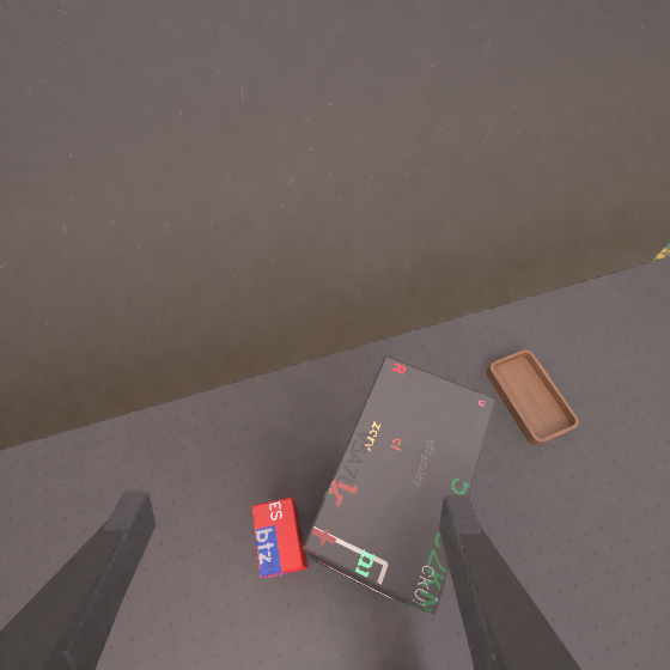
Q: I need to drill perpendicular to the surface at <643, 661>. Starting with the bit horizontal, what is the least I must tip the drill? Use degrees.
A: 90
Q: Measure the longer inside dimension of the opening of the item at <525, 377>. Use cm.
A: 6.4
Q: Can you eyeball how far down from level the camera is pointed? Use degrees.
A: 61
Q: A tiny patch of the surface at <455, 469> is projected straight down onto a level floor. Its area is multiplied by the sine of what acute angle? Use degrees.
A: 90
